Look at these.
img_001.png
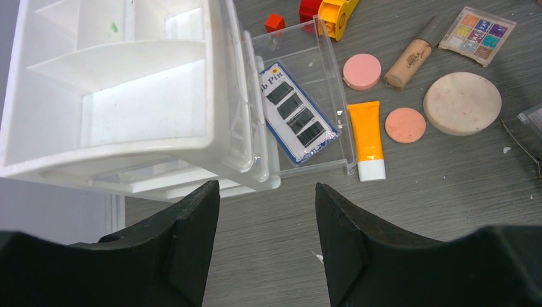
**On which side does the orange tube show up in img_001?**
right

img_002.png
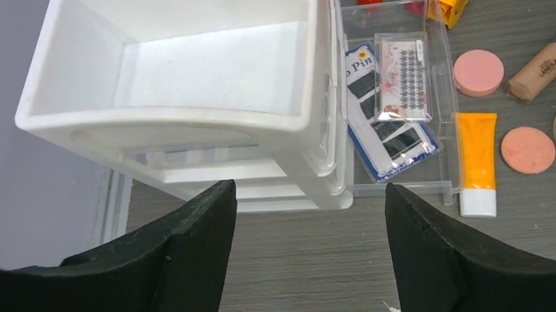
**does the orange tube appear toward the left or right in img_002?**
right

